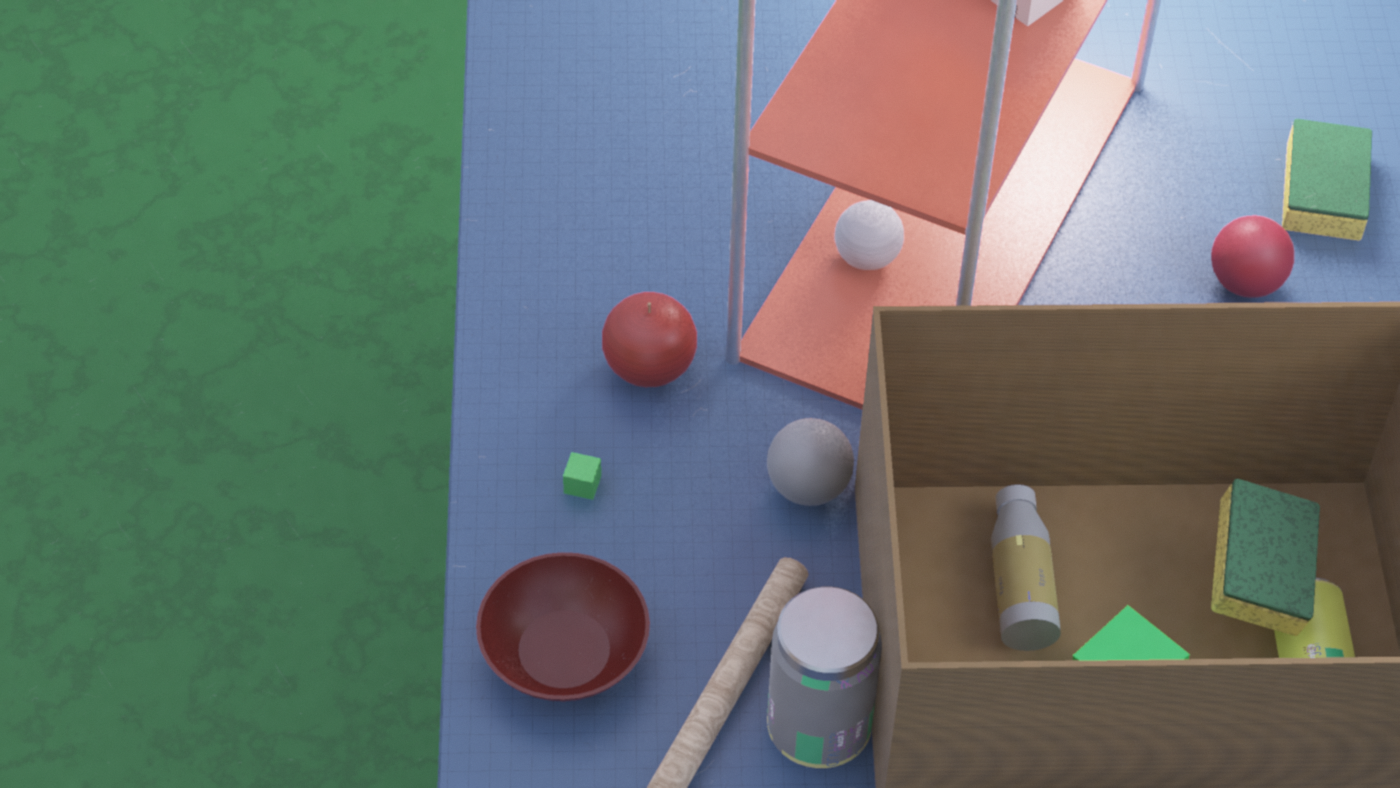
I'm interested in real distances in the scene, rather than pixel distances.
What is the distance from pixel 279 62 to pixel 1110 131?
4.119 feet

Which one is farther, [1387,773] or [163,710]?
[163,710]

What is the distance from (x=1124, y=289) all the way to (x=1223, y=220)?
0.387 ft

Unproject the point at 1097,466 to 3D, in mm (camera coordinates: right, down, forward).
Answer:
(305, 56, 2064)

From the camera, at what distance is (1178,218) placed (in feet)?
7.402

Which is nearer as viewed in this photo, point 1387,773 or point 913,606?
point 1387,773

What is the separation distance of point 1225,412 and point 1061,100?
420mm

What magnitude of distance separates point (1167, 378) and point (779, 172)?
447 millimetres

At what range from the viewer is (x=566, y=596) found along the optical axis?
200.7 cm

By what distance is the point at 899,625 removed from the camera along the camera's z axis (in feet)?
5.735

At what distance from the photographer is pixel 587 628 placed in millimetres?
1998

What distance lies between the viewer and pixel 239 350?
2946 mm

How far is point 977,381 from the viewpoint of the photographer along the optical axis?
197.6 centimetres

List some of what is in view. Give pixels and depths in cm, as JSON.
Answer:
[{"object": "sponge", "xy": [1327, 179], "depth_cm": 224.2}, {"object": "jar", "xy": [823, 677], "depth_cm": 183.4}]

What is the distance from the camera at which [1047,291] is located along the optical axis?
7.237ft

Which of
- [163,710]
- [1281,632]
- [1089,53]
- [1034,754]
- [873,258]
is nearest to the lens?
[1034,754]

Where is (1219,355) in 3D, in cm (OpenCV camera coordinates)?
(37.8, -2.8, 195.7)

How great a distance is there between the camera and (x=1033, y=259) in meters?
2.217
